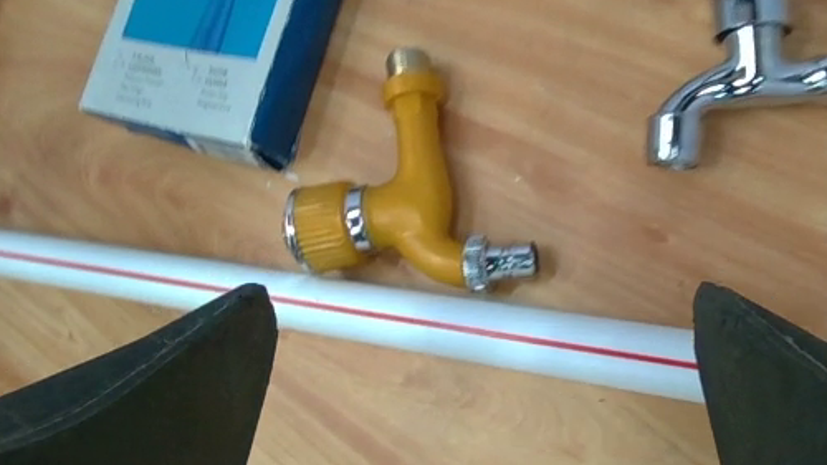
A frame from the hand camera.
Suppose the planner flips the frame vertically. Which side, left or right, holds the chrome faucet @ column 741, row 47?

right

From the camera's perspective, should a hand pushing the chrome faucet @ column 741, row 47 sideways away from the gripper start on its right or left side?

left

